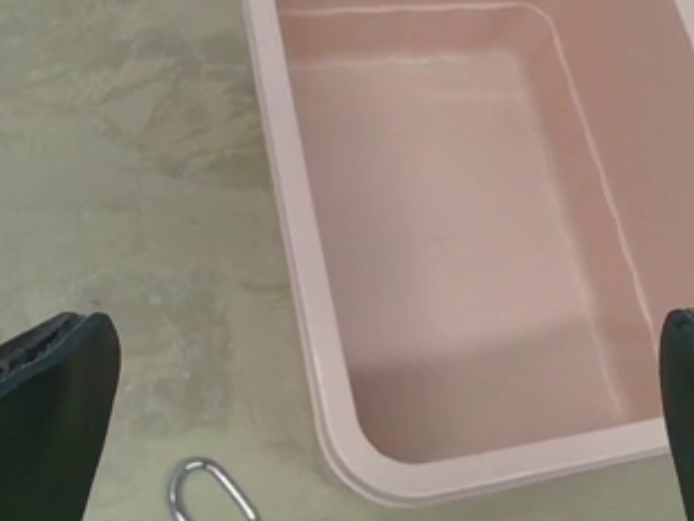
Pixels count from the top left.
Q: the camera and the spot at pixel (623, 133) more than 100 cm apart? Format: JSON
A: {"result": false}
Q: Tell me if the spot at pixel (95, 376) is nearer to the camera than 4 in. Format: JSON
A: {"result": false}
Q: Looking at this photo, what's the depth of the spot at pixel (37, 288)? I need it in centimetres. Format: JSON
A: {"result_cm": 48.5}
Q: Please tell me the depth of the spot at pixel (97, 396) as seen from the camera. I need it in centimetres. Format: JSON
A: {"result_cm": 14.6}
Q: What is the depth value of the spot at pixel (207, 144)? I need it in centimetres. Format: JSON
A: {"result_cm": 52.9}
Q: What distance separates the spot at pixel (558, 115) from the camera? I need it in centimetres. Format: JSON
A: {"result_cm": 55.3}
